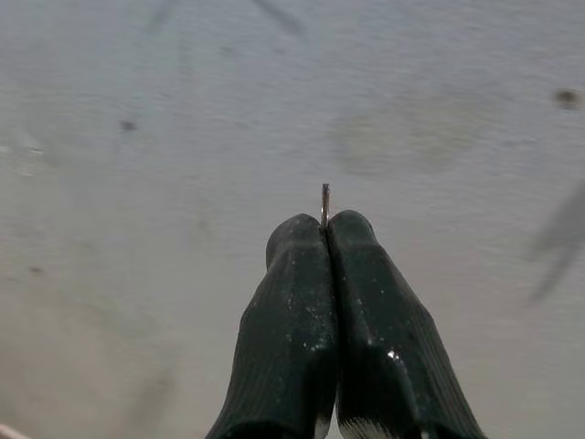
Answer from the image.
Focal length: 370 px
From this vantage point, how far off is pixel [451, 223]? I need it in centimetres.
Depth: 20 centimetres.
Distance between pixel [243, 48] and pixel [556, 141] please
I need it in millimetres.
Close to 157 millimetres.
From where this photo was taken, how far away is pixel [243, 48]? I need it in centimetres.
Around 20 centimetres.
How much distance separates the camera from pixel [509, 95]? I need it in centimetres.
That's 16 centimetres.
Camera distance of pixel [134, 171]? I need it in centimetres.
That's 27 centimetres.
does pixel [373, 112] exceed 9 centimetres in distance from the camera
Yes
